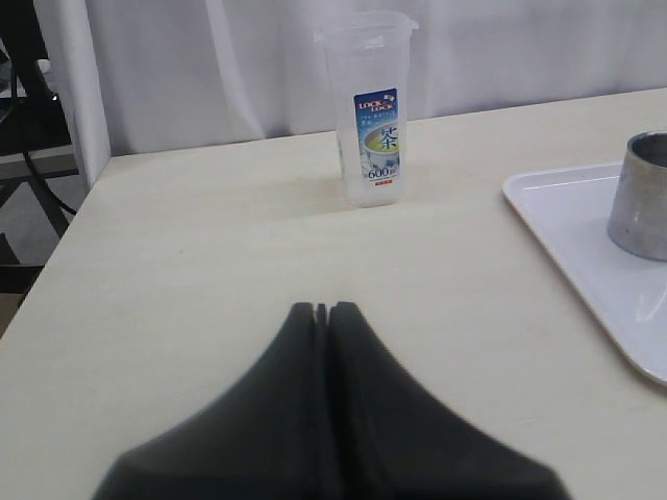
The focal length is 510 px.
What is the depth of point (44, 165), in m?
0.706
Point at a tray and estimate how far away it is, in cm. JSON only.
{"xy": [564, 203], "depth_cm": 48.0}
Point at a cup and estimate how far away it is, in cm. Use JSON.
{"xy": [638, 221], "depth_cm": 40.1}
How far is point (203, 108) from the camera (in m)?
0.643
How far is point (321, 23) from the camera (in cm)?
60.2
